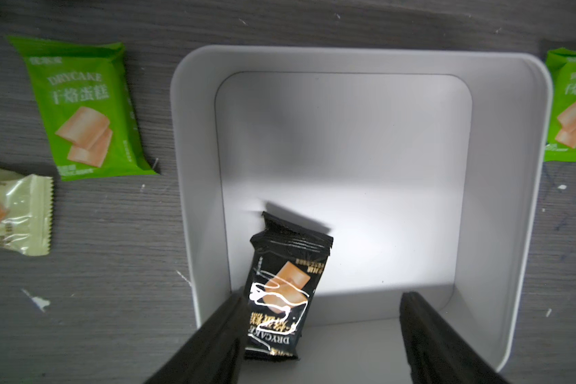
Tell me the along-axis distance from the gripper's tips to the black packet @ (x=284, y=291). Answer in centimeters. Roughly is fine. Approximately 4 cm
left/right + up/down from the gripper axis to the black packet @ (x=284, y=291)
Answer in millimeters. 21 mm to the left; 36 mm down
